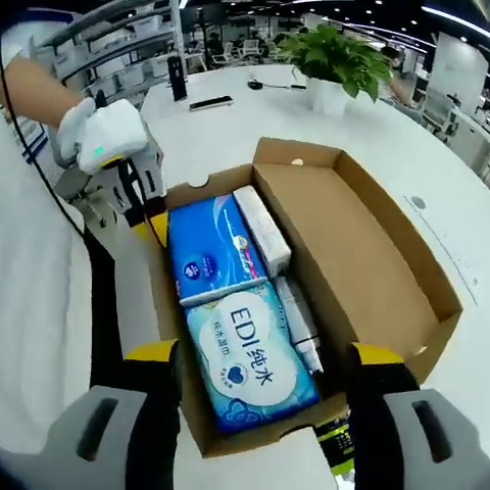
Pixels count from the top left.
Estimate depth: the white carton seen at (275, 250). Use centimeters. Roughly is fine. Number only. 22
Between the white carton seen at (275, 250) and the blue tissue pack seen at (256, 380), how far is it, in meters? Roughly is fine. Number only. 0.13
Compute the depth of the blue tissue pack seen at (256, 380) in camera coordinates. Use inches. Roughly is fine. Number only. 6
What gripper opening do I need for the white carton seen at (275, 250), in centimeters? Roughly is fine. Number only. 3
